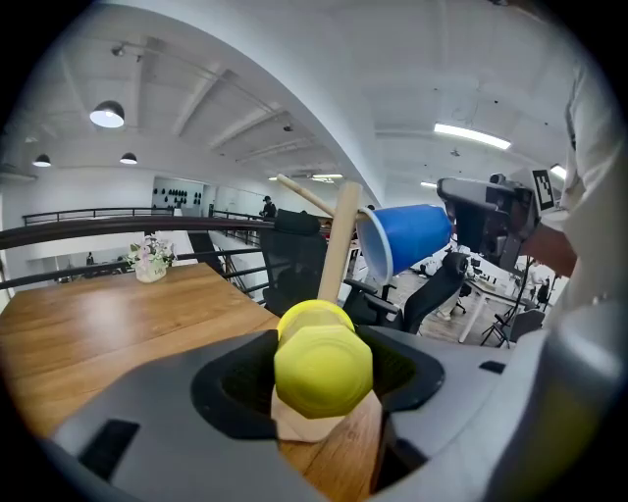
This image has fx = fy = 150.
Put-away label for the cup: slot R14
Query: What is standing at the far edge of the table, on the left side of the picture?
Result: It is a small arrangement of flowers in a light-coloured pot.
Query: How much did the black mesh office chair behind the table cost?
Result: Can't tell from the photo.
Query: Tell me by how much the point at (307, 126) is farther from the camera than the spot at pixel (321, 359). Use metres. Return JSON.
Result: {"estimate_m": 1.36}
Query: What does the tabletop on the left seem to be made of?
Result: It seems to be made of wood.
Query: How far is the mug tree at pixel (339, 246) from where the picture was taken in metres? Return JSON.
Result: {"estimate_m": 0.14}
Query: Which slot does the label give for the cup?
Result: Slot R14
